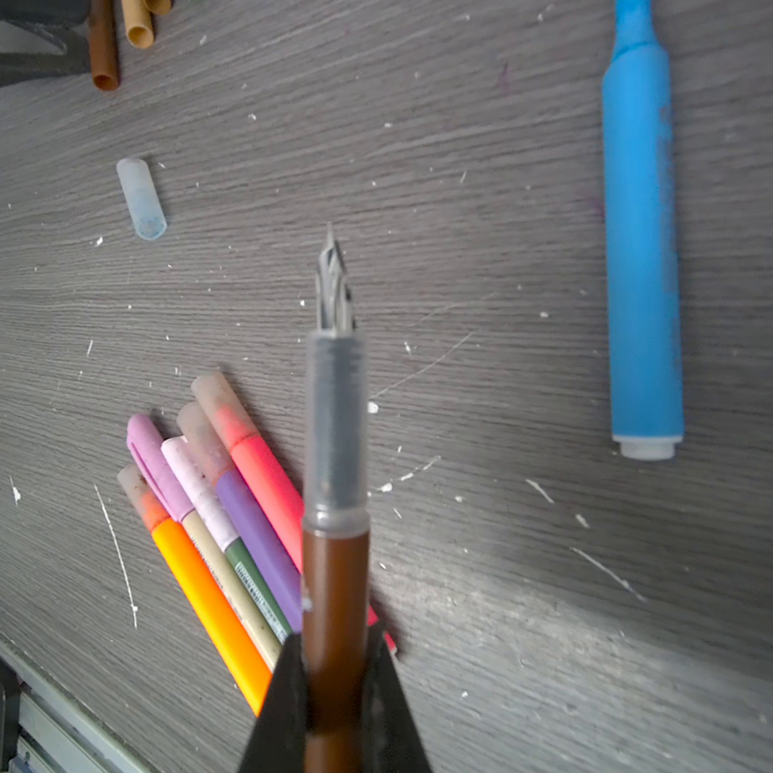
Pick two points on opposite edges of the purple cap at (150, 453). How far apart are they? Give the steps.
Real span ≈ 5.6 cm
Endpoints: (131, 417), (183, 517)
Span in pixels = √((183 − 131)² + (517 − 417)²) = 113 px
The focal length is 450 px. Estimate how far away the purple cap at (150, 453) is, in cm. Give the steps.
Depth = focal length × real span / span in pixels = 450 × 5.6 / 113 = 22.3 cm
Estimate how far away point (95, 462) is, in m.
0.264
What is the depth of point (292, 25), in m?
0.188
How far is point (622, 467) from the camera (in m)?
0.128
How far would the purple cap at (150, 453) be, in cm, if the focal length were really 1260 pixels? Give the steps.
Depth = focal length × real span / span in pixels = 1260 × 5.6 / 113 = 62.4 cm
